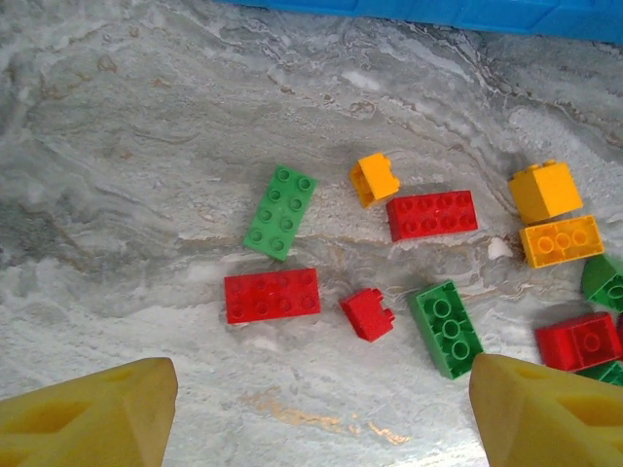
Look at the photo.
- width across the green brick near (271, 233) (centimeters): 3
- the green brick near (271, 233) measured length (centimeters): 6
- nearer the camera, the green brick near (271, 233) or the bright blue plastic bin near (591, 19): green brick
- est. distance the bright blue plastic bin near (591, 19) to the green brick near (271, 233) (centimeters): 31
